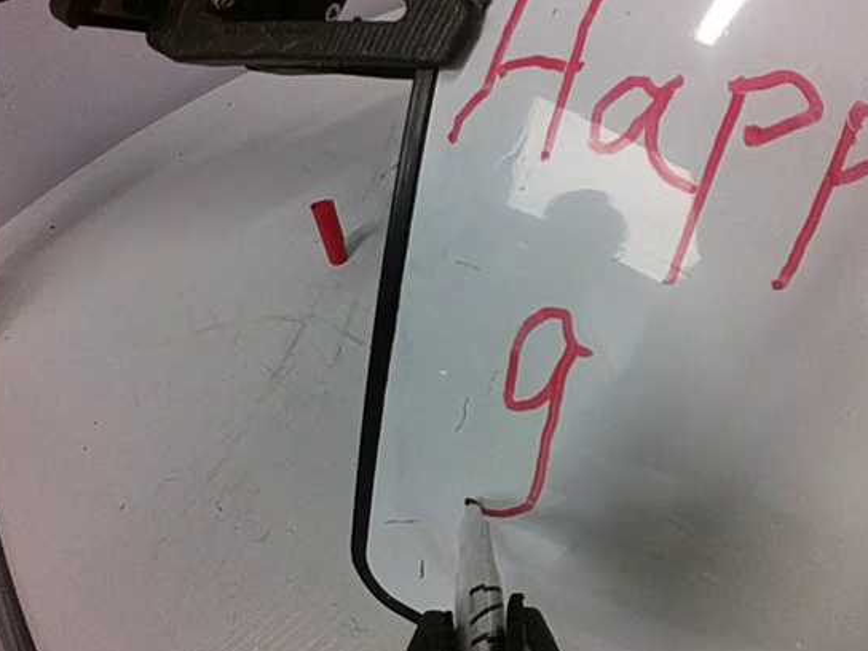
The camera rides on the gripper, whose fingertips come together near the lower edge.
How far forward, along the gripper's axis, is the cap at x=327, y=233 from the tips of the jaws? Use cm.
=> Roughly 22.6 centimetres ahead of the tips.
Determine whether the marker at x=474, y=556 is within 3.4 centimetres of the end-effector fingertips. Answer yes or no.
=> Yes
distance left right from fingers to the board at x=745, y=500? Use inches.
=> Maybe 2.3 inches right.
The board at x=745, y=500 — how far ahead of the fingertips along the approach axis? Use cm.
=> 2.3 centimetres along the approach axis.
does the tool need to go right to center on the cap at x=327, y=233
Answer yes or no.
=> No
